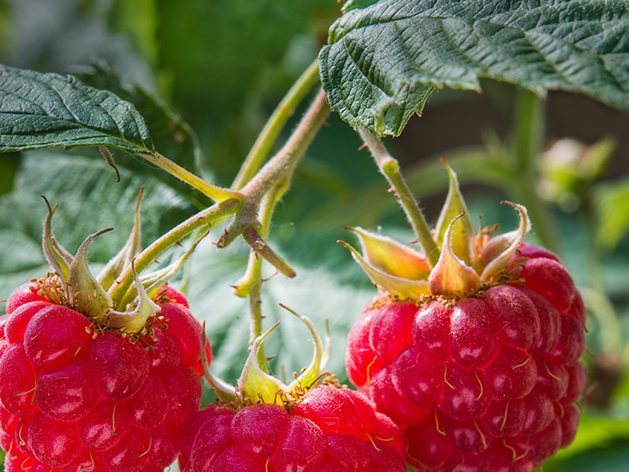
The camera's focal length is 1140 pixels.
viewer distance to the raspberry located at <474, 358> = 9.2 centimetres
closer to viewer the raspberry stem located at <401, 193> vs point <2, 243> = The raspberry stem located at <401, 193>
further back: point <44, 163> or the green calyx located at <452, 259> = Point <44, 163>
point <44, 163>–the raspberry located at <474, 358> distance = 6.5 centimetres
